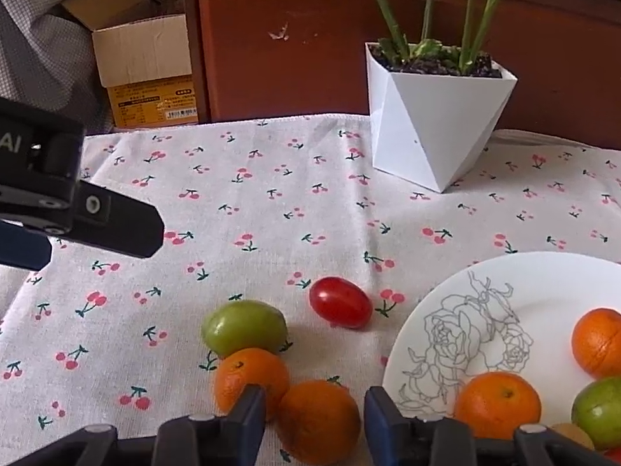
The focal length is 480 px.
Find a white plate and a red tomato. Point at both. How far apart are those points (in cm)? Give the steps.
White plate: at (510, 312), depth ≈ 21.4 cm
Red tomato: at (337, 301), depth ≈ 21.4 cm
Gap in the image plane ≈ 8.4 cm
Depth gap = 21.4 - 21.4 = 0.0 cm
Total distance = sqrt(gap in the image plane^2 + depth gap^2) = sqrt(8.4^2 + 0.0^2) = 8.4 cm
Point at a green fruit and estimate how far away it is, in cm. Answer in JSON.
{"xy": [609, 410], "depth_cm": 14.9}
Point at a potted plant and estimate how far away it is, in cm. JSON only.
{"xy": [436, 100], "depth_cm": 26.2}
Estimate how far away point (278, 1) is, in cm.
30.3
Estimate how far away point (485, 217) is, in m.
0.288
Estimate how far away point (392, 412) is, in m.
0.110
